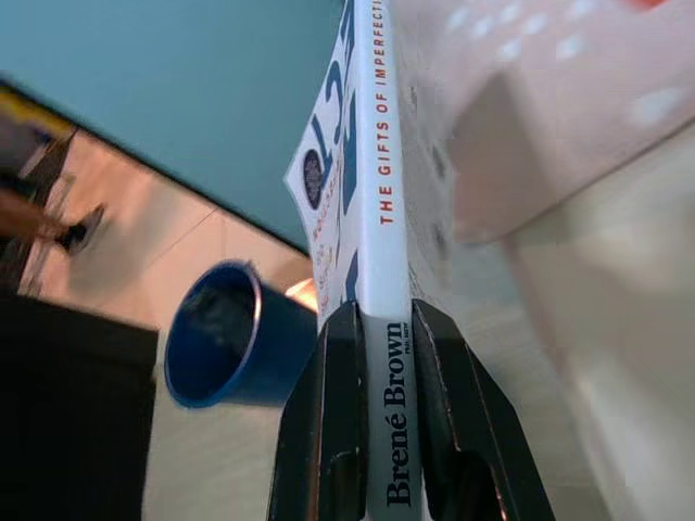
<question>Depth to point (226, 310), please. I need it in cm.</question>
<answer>Approximately 88.4 centimeters.</answer>
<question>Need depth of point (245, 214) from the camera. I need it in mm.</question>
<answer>Approximately 921 millimeters.</answer>
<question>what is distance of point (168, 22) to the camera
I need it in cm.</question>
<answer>Approximately 62.3 centimeters.</answer>
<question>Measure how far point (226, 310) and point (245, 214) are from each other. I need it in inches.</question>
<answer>Approximately 8.0 inches.</answer>
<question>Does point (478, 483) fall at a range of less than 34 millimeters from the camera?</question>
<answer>No.</answer>
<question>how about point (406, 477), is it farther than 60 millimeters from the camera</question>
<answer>Yes.</answer>
